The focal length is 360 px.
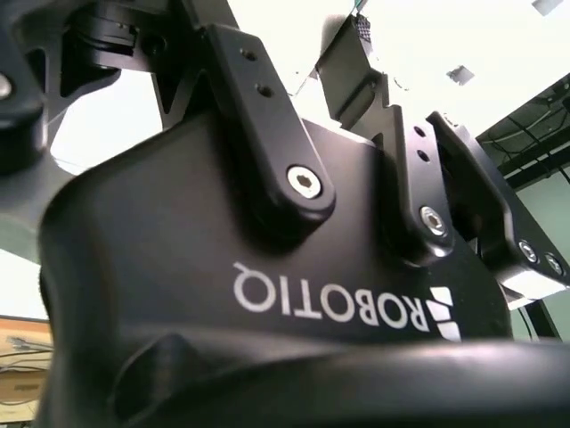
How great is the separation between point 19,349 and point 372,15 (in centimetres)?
127.5

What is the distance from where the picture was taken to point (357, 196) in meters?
0.09

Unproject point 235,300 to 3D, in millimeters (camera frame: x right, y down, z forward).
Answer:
(-8, 15, 62)

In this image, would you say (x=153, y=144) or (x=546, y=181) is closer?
(x=153, y=144)

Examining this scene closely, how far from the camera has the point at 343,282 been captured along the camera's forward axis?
7.5 centimetres

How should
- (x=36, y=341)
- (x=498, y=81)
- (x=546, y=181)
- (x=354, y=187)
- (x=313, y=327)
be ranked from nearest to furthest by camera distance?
1. (x=313, y=327)
2. (x=354, y=187)
3. (x=498, y=81)
4. (x=36, y=341)
5. (x=546, y=181)

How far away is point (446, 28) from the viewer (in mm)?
147

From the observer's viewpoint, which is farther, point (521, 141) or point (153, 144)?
point (521, 141)

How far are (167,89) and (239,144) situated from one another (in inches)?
2.44

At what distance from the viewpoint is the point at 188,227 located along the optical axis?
66mm

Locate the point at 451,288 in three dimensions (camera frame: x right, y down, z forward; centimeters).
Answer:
(4.3, 1.9, 8.9)

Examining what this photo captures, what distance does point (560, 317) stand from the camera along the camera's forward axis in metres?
1.20

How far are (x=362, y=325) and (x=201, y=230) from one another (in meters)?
0.04

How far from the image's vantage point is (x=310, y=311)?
0.222 ft

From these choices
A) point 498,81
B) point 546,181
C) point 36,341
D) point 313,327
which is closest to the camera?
point 313,327

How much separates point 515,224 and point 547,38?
96 mm

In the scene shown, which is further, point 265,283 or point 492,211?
point 492,211

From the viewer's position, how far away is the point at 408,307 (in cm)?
7.9

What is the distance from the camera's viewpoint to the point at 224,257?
0.215 feet

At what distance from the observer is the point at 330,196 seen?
0.251 feet

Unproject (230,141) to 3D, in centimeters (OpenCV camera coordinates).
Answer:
(-1.2, -1.6, 8.1)

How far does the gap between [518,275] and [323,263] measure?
0.07 m
